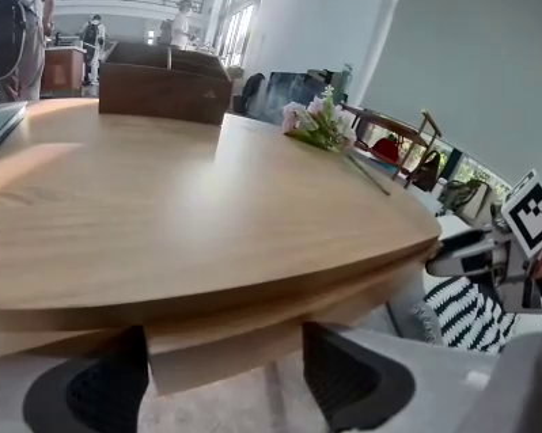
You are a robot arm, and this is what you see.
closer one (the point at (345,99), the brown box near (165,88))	brown box near (165,88)
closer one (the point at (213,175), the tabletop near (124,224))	tabletop near (124,224)
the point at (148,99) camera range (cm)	23
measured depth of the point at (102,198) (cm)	7
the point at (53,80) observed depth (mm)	939
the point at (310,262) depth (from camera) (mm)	102
